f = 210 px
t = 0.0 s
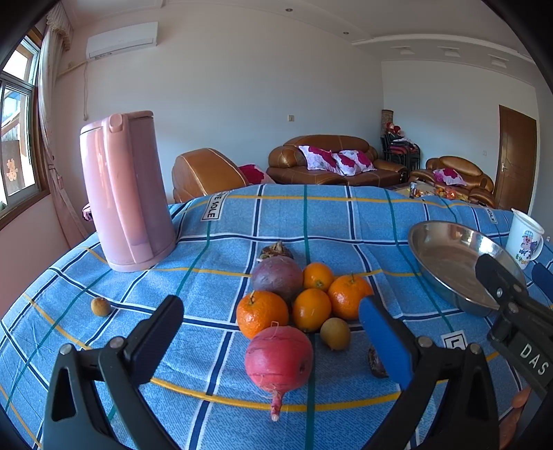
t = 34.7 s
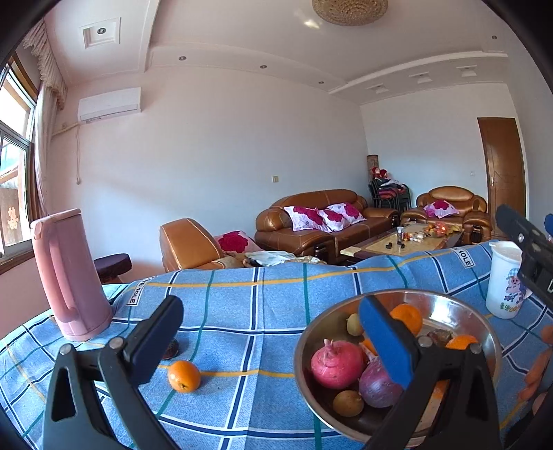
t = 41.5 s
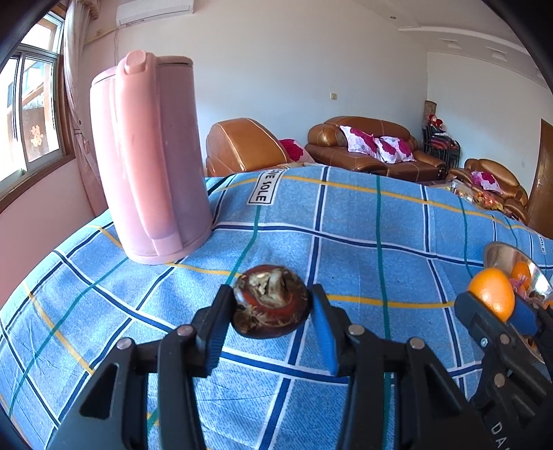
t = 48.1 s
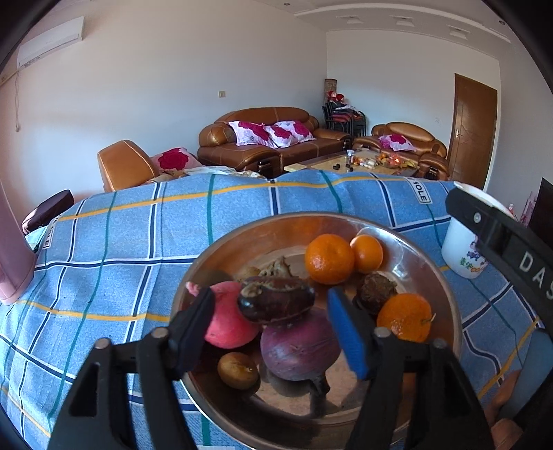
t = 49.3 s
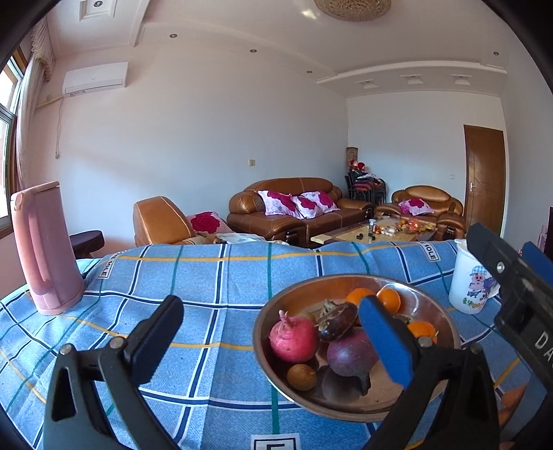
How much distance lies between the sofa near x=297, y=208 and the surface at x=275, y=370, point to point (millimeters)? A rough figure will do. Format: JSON {"value_mm": 2456}
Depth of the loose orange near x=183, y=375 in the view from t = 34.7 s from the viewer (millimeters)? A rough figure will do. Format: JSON {"value_mm": 173}
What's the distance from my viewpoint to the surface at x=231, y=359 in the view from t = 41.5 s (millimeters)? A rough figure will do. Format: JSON {"value_mm": 140}
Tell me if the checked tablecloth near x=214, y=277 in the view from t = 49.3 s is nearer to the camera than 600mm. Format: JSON {"value": true}
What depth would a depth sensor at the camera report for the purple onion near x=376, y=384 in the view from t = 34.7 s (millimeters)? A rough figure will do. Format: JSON {"value_mm": 123}
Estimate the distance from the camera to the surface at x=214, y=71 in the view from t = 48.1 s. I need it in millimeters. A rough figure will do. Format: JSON {"value_mm": 2007}
